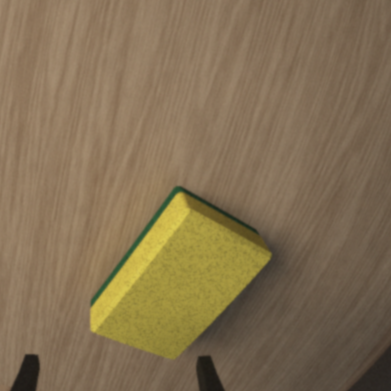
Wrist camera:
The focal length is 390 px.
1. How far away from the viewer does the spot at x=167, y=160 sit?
The depth is 0.185 metres.
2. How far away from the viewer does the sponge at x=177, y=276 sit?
The depth is 0.185 metres.
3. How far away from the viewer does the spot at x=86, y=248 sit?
The depth is 0.197 metres.
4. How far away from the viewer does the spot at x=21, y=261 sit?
The depth is 0.192 metres.
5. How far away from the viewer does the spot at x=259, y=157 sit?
The depth is 0.195 metres.
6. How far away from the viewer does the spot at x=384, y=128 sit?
The depth is 0.205 metres.
